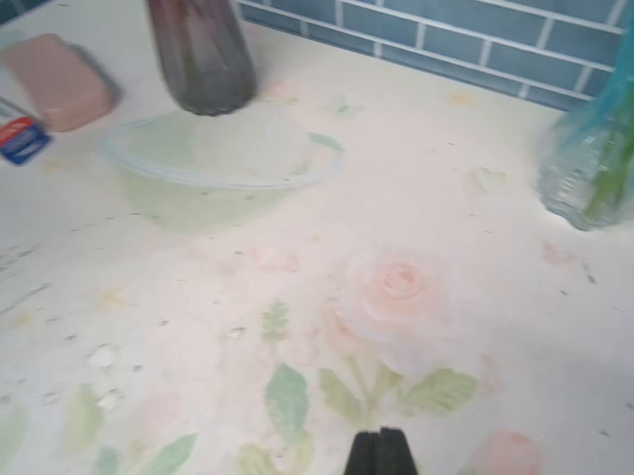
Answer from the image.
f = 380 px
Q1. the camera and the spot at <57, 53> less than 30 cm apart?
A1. no

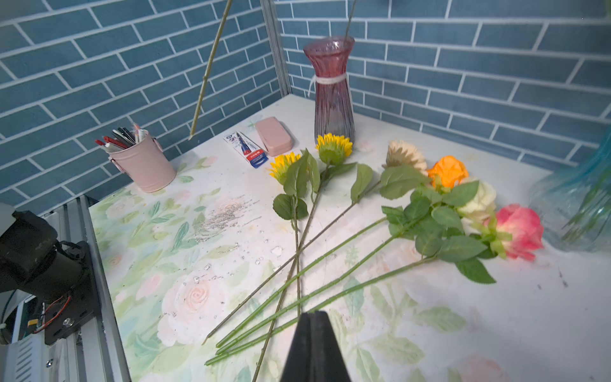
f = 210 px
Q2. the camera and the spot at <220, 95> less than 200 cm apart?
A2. yes

